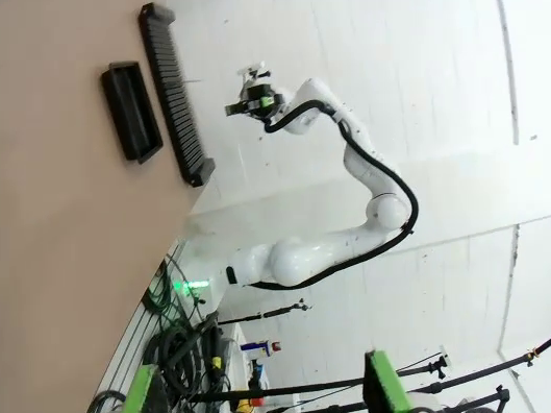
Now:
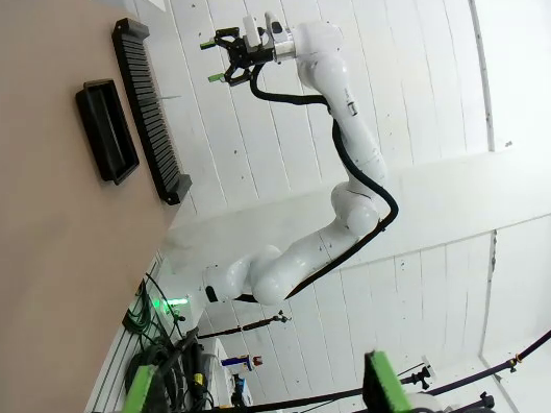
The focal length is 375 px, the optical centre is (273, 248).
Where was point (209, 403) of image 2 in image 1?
[226, 386]
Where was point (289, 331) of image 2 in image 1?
[309, 319]
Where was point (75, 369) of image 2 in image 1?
[93, 344]
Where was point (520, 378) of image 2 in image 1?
[535, 373]
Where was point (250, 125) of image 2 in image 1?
hidden
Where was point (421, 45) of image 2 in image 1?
[447, 35]
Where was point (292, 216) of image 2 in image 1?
[315, 203]
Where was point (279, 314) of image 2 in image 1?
[300, 302]
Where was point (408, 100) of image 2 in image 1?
[434, 90]
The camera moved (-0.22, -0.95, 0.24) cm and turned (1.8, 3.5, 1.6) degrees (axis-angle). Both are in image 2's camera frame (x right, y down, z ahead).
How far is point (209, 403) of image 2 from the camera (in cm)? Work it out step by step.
Same point in image 1: (226, 386)
Lens distortion: too large to triangulate
Depth ≈ 111.0 cm
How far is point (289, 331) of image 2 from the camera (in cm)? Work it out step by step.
Same point in image 1: (309, 319)
Lens distortion: small
With the camera's turn undone = (309, 319) rotated by (-1.8, -3.5, -1.6) degrees = (288, 330)
Shift in x = 288 - 289 = -1 px, too small to triangulate
Depth ≈ 264.3 cm
